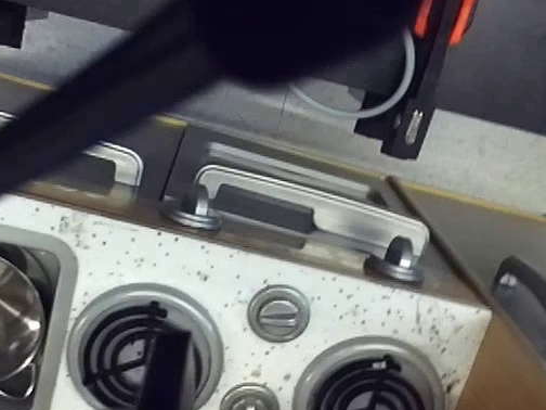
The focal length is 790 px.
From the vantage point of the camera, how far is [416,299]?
0.671m

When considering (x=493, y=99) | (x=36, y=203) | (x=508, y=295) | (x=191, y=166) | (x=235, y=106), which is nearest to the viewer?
(x=493, y=99)

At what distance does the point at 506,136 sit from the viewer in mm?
1211

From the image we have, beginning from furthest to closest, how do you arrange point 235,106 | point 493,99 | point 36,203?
1. point 235,106
2. point 36,203
3. point 493,99

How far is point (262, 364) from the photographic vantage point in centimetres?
67.9

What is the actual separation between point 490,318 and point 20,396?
41.9 centimetres

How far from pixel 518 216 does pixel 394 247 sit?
1.830 ft

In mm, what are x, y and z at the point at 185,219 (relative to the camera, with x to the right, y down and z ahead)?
(-74, 13, 679)

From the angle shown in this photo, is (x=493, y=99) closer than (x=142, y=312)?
Yes

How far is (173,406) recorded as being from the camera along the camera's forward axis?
0.406ft

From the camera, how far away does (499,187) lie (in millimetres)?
1235

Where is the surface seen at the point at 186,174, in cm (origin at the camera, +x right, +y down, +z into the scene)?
(-9.2, -3.2, 85.4)

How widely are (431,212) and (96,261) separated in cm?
54.6

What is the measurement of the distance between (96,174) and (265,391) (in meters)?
0.259

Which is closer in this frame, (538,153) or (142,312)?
(142,312)

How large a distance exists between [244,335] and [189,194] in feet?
0.446

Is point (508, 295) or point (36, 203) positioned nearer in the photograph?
point (36, 203)

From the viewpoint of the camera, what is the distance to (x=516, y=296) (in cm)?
74.8

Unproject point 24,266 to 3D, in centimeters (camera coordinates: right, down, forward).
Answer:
(-20.7, 5.1, 66.2)

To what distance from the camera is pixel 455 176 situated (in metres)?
1.227

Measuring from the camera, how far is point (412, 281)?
694 millimetres

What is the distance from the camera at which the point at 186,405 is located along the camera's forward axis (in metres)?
0.131

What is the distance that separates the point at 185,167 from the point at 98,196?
0.617ft
